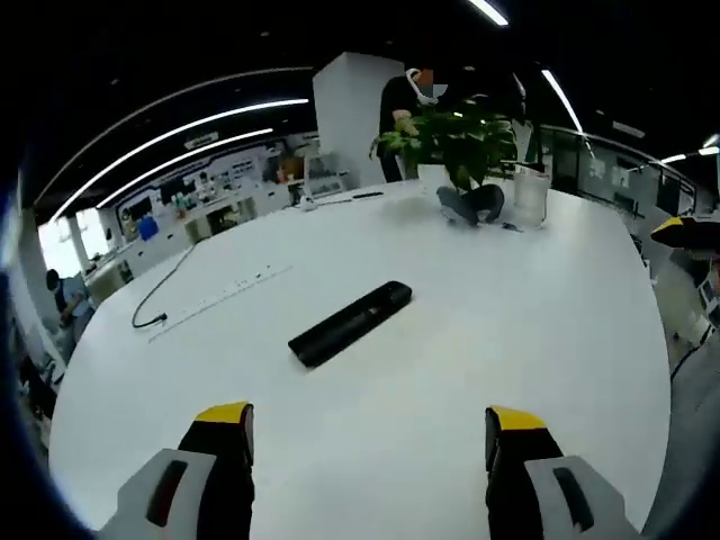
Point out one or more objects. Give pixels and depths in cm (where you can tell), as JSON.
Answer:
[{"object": "white table", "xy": [450, 371], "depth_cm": 18.9}, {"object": "cable", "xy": [163, 285]}, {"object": "clear container", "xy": [529, 194]}, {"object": "potted plant", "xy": [456, 135], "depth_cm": 43.6}, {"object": "long black remote control", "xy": [351, 323], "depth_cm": 24.2}]

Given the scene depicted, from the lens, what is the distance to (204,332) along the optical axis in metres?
0.270

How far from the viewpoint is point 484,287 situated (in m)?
0.288

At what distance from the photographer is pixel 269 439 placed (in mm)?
148

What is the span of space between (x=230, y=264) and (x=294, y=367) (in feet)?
1.209

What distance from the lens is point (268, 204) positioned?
2243mm

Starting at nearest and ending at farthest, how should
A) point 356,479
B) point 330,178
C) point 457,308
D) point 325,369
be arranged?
point 356,479
point 325,369
point 457,308
point 330,178

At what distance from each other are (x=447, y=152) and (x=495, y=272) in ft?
1.077

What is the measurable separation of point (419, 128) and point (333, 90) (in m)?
2.938

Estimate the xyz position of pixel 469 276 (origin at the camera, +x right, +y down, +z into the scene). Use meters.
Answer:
(0.136, -0.017, 0.314)

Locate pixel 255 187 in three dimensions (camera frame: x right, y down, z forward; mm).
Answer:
(-1341, -1165, 2331)

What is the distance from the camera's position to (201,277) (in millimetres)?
432

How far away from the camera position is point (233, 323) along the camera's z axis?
28.2cm

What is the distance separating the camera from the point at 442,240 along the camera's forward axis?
0.427 meters

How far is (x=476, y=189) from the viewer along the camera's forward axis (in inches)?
20.25

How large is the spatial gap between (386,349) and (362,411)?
0.069m

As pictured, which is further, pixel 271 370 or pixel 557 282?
pixel 557 282
